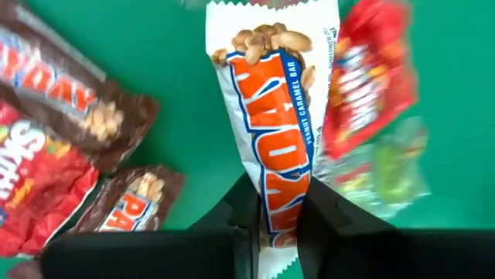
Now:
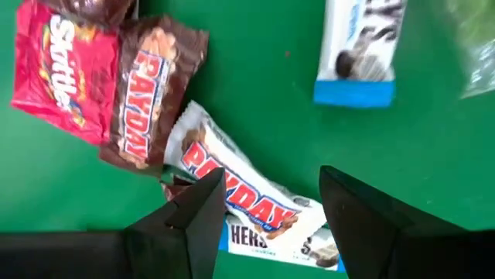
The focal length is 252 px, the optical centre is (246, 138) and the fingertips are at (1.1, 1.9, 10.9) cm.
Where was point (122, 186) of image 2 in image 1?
out of view
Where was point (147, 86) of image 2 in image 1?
[126, 224]
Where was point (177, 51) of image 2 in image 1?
[164, 196]
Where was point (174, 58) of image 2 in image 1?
[159, 200]
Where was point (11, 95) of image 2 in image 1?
out of view
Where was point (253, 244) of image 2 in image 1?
out of view
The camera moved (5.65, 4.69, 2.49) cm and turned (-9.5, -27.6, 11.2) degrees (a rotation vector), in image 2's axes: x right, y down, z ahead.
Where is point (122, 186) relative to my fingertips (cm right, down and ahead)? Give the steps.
In image 1: out of view, so can't triangulate
Estimated depth ≈ 18.0 cm
Right of the camera = (x − centre x) × depth ÷ focal length = (122 − 246) × 18.0 ÷ 252 = -8.9 cm
Down from the camera = (y − centre y) × depth ÷ focal length = (186 − 138) × 18.0 ÷ 252 = 3.4 cm
Offset = (right, down, depth) − fingertips = (-8.9, 3.4, 18.0) − (1.1, 1.9, 10.9) = (-10.0, 1.5, 7.1) cm
Is that point where the fingertips would close? no
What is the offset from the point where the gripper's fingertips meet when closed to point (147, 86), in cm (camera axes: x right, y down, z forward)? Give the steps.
In image 1: (126, 224)
Lens distortion: small
Without the rotation = (126, 224) rotated by (9.5, 27.6, -11.2) degrees = (269, 182)
Parallax in x = 269 − 147 = 122 px
Pixels from centre = 269 − 246 = 23 px
Depth = (focal length × move right − pixels from centre × move ahead) ÷ parallax = (252 × 5.65 − 23 × 2.49) ÷ 122 = (1423.8 − 57.27) ÷ 122 = 1366.53 ÷ 122 = 11.2 cm
Right of the camera = (x − centre x) × depth ÷ focal length = (147 − 246) × 11.2 ÷ 252 = -4.4 cm
Down from the camera = (y − centre y) × depth ÷ focal length = (86 − 138) × 11.2 ÷ 252 = -2.3 cm
Offset = (right, down, depth) − fingertips = (-4.4, -2.3, 11.2) − (1.1, 1.9, 10.9) = (-5.5, -4.2, 0.3) cm
Is that point where the fingertips would close? no
